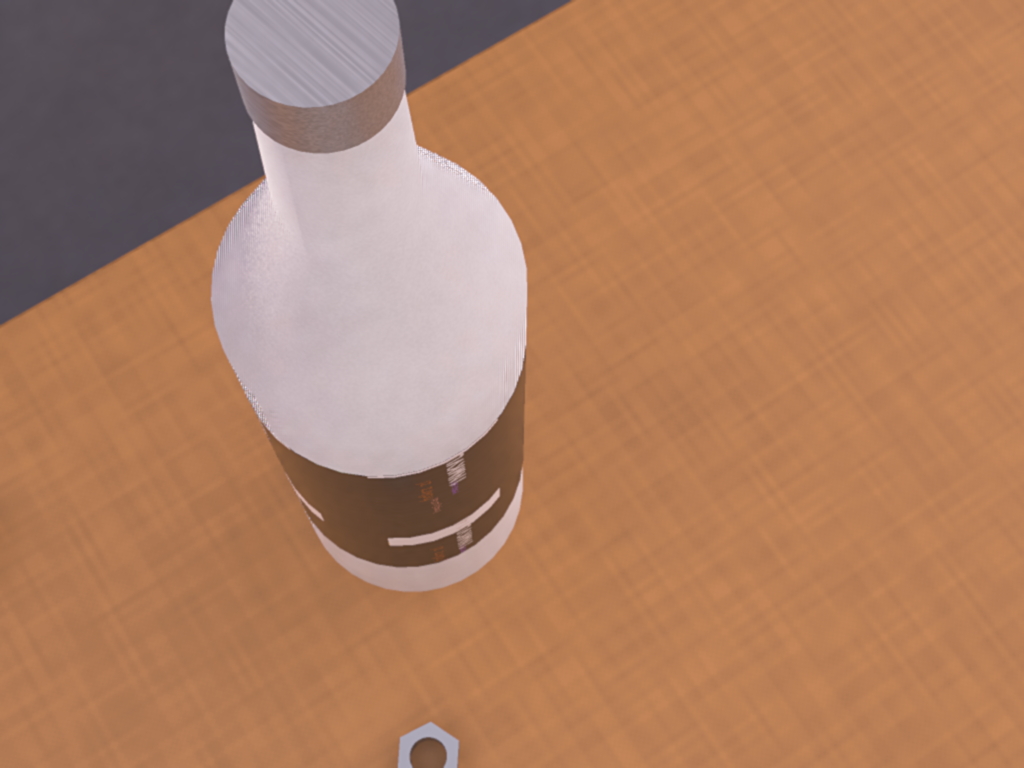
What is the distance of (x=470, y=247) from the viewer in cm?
35.2

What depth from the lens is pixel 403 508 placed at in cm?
43.5

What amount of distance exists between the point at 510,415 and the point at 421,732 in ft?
0.479

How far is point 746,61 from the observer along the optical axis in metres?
0.611

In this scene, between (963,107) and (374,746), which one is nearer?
(374,746)

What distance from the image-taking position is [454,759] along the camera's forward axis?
1.697 feet

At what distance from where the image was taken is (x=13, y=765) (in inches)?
20.73

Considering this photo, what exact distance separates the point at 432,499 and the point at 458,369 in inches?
3.11

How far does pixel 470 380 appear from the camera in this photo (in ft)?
1.209

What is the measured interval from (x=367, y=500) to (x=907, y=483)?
0.221 m

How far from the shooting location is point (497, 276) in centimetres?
36.5

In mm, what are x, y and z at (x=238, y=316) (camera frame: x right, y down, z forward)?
(-63, -15, 362)

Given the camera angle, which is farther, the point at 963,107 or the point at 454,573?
the point at 963,107

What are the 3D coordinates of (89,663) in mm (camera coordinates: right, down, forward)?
(-143, 95, 537)

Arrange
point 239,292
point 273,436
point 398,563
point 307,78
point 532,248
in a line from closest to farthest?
point 307,78 < point 239,292 < point 273,436 < point 398,563 < point 532,248

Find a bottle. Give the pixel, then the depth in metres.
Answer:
(371, 302), 0.337 metres

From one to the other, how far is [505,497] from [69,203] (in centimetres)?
66.8

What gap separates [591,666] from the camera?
1.762ft
